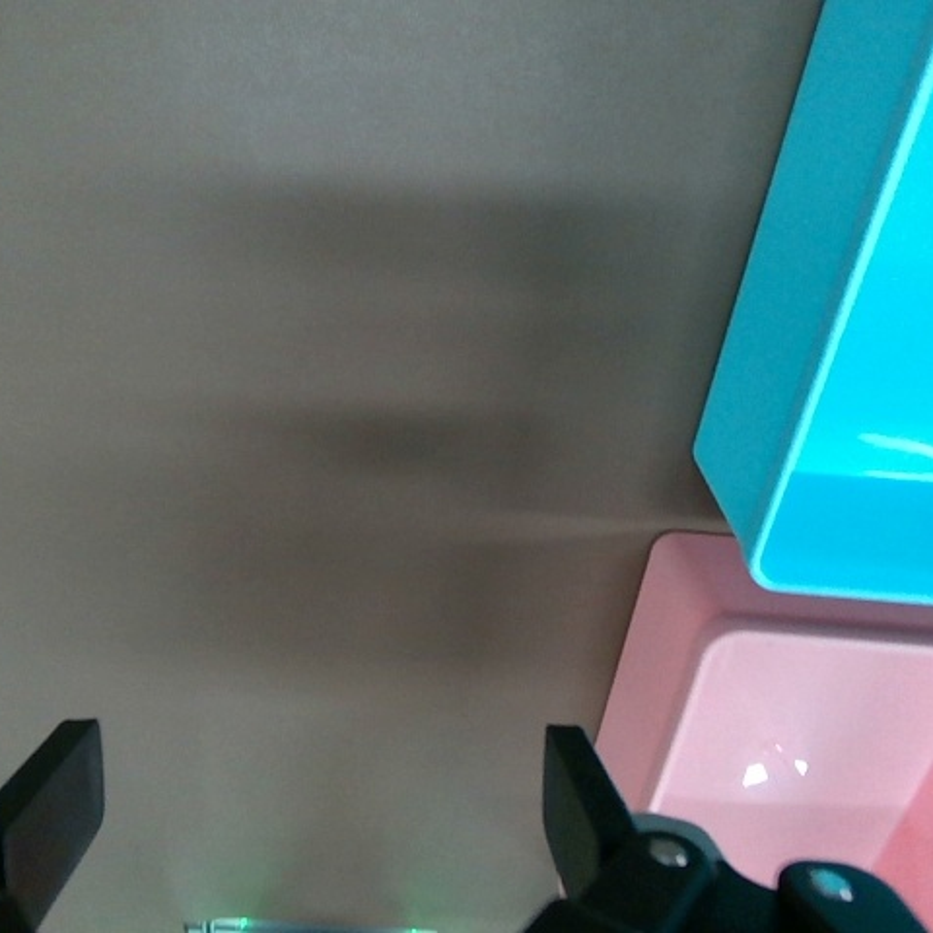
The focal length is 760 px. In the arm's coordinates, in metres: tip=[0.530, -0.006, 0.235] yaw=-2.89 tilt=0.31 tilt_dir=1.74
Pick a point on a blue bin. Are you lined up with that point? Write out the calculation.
Blue bin: at (848, 438)
Spot straight below the gripper: (364, 392)
Gap right in the image ≈ 0.249 m
Gap up in the image ≈ -0.026 m
Image right, in the arm's axes = (cos(yaw), sin(yaw)) = (cos(-2.89), sin(-2.89)) = (-0.969, -0.249)
Image up, in the arm's axes = (-sin(yaw), cos(yaw)) = (0.249, -0.969)
Move = gap right × image right + gap up × image up = 0.249 × (-0.969, -0.249) + (-0.026) × (0.249, -0.969) = (-0.248, -0.037) m
New position = tip + move = (0.530, -0.006) + (-0.248, -0.037) = (0.282, -0.043) m
Distance to move = √((-0.248)² + (-0.037)²) = 0.251 m
Lined up (within 0.02 m)? 0.251 ≥ 0.02, so no
